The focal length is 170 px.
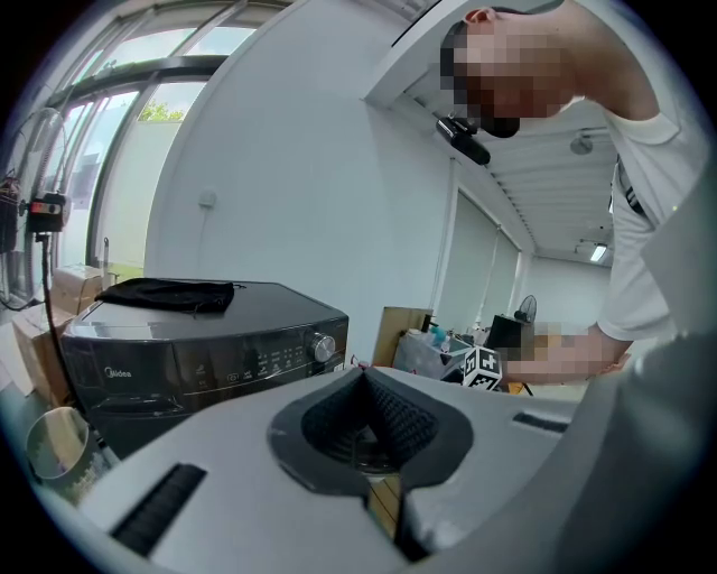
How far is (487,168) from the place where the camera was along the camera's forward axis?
1691mm

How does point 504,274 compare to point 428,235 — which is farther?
point 504,274

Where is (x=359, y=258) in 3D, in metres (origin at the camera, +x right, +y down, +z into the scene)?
(-0.007, -0.196, 1.229)

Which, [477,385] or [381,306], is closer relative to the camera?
[477,385]

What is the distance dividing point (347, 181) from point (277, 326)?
112.6 centimetres

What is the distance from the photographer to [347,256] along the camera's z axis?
1.19 m

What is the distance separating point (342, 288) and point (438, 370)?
91.2 centimetres

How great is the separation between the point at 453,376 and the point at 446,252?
152.6 centimetres

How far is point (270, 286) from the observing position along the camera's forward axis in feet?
2.13

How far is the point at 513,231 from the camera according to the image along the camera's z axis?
2.72 meters

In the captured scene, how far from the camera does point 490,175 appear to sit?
5.748 feet

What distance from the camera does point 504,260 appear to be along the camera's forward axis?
2.98 metres

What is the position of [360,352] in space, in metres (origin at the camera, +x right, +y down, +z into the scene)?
(0.001, 0.582, 1.393)

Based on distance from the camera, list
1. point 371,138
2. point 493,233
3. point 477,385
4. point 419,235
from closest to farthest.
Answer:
point 477,385, point 371,138, point 419,235, point 493,233

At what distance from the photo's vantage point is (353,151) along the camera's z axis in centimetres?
104.6

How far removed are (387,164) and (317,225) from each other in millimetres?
781

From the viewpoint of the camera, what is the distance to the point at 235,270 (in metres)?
0.87
